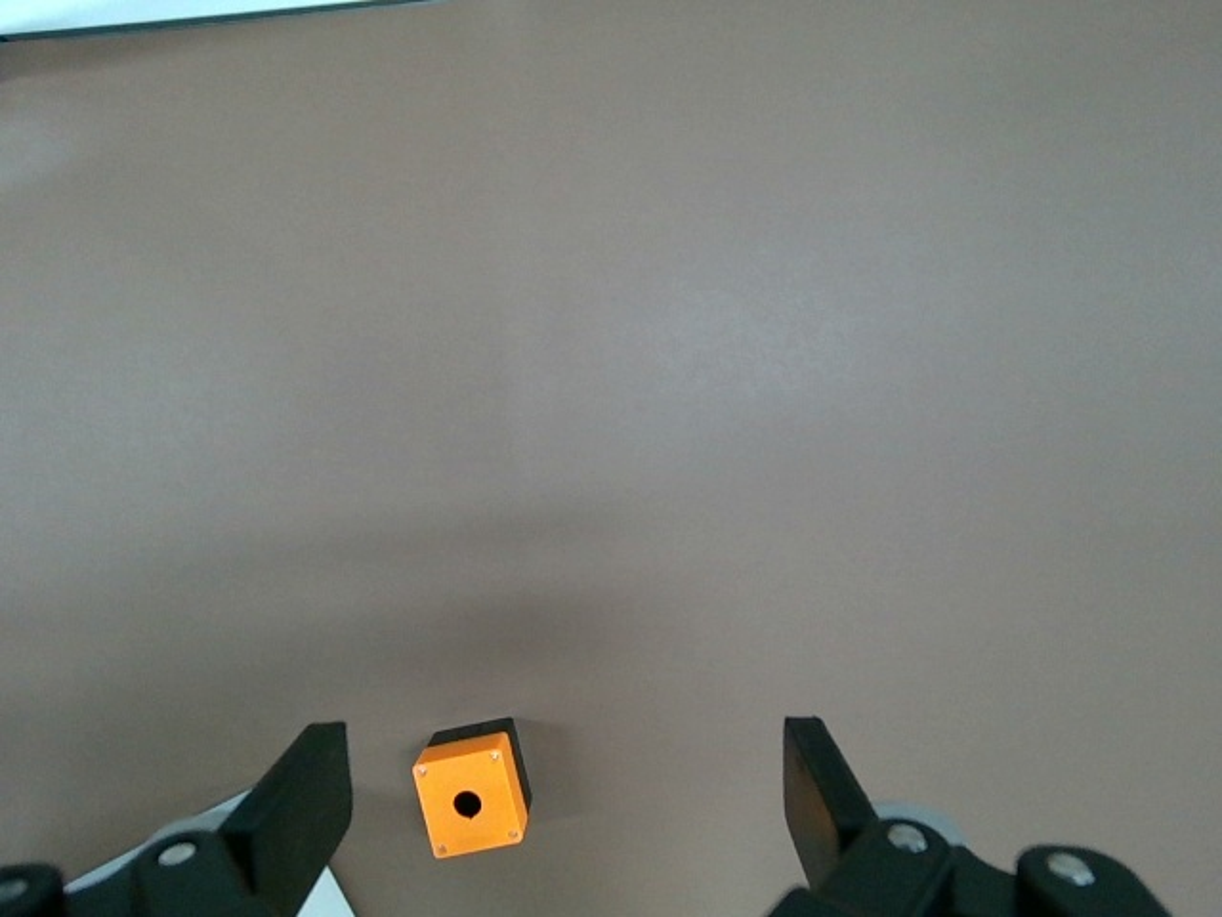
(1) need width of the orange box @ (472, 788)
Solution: approx. 8.4 cm
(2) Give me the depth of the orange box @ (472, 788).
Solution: approx. 57.6 cm
